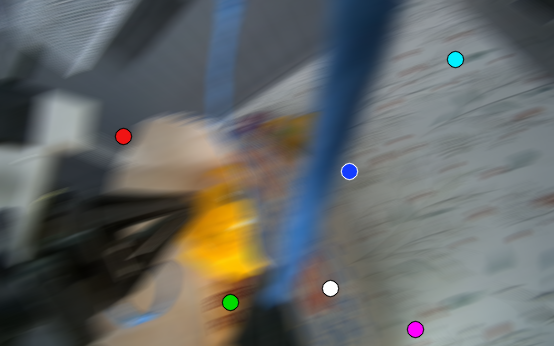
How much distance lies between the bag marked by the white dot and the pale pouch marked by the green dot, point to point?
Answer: 0.135 meters
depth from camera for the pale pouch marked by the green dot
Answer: 0.239 meters
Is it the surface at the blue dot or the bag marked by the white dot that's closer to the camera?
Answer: the bag marked by the white dot
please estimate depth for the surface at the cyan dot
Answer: 0.332 meters
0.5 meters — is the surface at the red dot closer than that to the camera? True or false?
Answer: false
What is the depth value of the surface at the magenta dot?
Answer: 0.243 meters
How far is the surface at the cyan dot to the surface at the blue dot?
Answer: 0.248 meters
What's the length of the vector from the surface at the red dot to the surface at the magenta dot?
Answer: 0.982 meters
